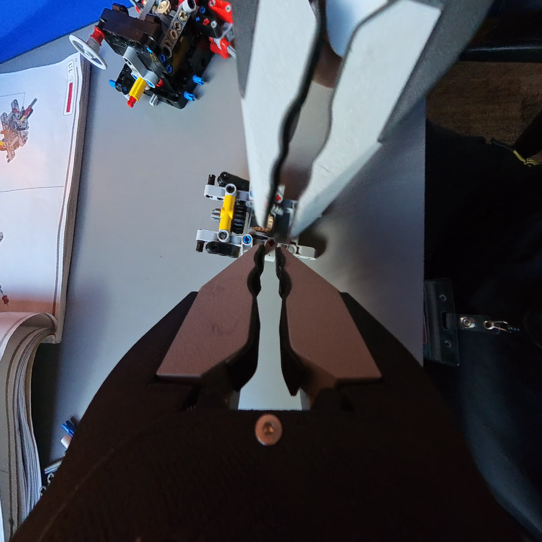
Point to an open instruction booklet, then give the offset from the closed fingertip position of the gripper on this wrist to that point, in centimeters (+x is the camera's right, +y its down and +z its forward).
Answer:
[35, 176], offset (-22.2, -7.5, 6.2)

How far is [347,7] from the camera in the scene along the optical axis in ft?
0.317

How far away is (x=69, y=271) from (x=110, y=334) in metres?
0.071

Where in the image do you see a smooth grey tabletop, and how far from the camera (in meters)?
(146, 190), 0.200 meters

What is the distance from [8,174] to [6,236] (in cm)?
6.3

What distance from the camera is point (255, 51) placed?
0.097m

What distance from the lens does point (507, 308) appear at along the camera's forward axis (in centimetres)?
16.5

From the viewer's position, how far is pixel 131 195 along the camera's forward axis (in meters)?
0.202

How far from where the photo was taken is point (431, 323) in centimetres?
17.4

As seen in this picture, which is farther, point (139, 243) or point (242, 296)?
point (139, 243)

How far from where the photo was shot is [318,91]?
18.6 centimetres

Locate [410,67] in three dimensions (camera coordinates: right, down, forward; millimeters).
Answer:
(52, -77, 86)

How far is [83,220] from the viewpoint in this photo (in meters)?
0.207

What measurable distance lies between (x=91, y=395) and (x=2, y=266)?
0.145 metres

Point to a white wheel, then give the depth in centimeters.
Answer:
(88, 55), 17.5 centimeters

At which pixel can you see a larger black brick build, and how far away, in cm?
(164, 50), 17.1 cm

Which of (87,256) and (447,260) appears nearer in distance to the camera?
(87,256)

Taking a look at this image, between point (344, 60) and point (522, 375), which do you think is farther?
point (522, 375)

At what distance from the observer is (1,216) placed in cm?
21.4

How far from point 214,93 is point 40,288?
23.0 cm

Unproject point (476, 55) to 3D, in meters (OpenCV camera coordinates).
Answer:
(0.188, -0.197, 0.208)
